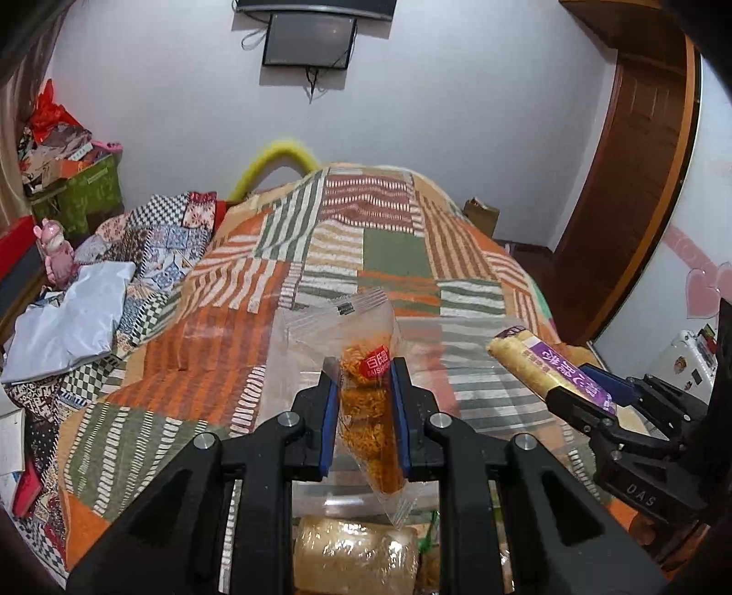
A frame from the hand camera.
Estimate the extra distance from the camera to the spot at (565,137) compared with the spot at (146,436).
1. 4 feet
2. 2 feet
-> 1.
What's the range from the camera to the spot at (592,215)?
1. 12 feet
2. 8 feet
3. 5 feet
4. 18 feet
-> 3.
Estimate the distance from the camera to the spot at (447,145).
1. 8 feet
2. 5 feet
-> 2.
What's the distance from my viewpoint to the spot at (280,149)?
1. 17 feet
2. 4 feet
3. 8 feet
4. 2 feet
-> 2.
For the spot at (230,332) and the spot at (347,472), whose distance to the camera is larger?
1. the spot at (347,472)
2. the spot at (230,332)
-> 2.
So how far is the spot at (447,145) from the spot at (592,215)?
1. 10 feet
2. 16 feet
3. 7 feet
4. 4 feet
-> 4.
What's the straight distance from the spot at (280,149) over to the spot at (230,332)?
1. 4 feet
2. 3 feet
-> 1.
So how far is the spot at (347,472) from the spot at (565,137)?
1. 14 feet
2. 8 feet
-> 2.
